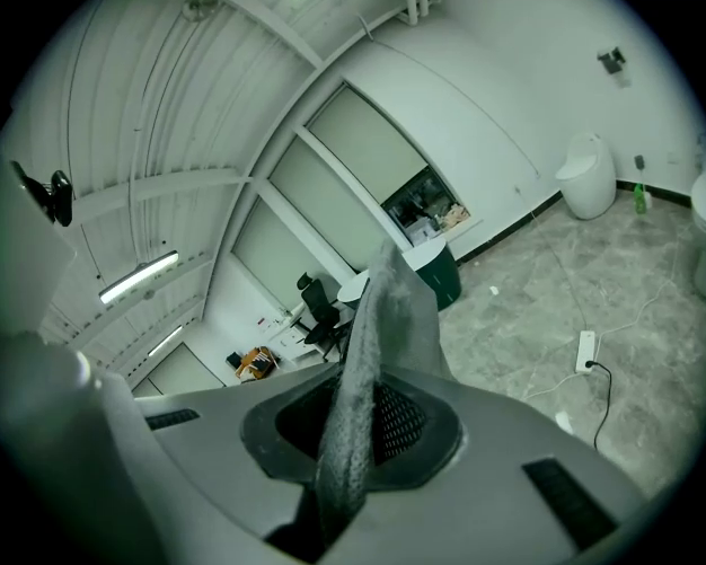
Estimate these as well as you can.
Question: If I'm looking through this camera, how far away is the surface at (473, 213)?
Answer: 1.54 m

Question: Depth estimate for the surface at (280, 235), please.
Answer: 2.56 m

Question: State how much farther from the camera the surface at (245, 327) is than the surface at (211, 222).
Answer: 1.70 m

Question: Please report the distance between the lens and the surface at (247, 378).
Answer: 4.04 m

